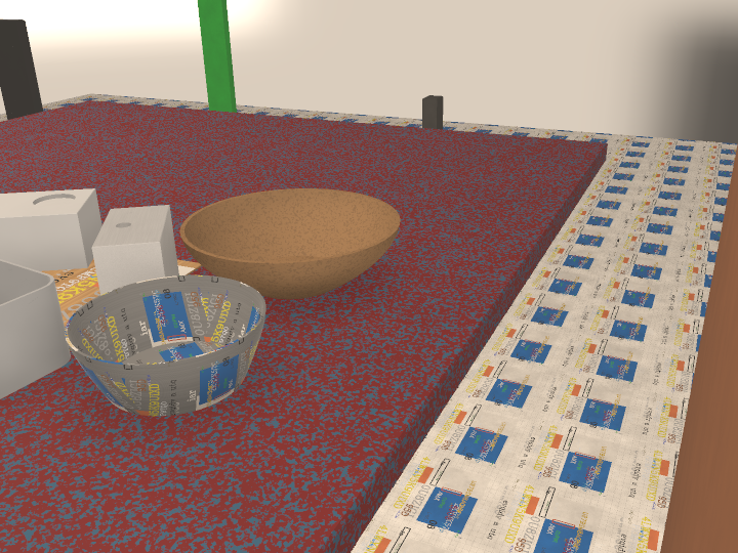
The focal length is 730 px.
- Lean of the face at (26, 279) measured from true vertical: 0 degrees
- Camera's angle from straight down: 66 degrees
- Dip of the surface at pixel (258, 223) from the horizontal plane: 47 degrees
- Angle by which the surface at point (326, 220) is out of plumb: 43 degrees
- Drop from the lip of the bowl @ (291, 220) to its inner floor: 5.2 cm
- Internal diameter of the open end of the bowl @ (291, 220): 18.3 cm
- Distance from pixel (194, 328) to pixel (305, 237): 18.8 cm
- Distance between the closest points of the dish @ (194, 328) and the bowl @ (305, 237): 1.7 cm
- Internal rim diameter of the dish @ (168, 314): 12.7 cm
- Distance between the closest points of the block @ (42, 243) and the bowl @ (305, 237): 10.6 cm
